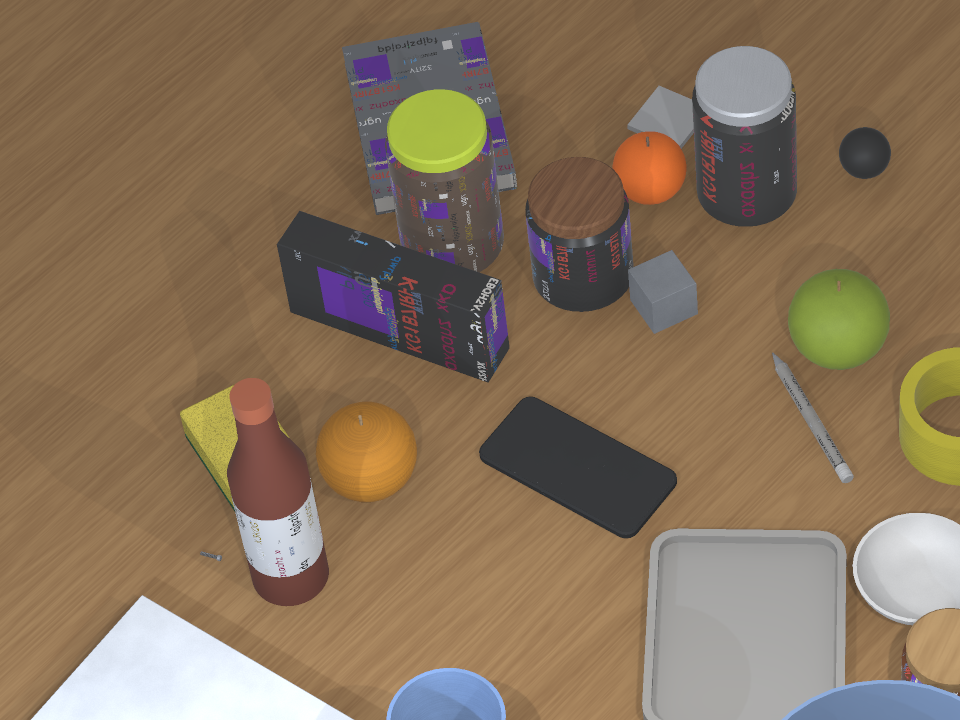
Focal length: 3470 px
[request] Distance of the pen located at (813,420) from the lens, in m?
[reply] The distance between the lens and the pen located at (813,420) is 2.71 m.
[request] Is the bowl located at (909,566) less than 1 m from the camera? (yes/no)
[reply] no
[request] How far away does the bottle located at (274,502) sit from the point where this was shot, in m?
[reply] From the viewpoint of this photo, the bottle located at (274,502) is 2.55 m away.
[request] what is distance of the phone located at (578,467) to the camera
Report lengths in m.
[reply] The distance between the lens and the phone located at (578,467) is 2.70 m.
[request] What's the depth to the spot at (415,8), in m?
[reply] Looking through the camera, the spot at (415,8) is about 3.03 m away.
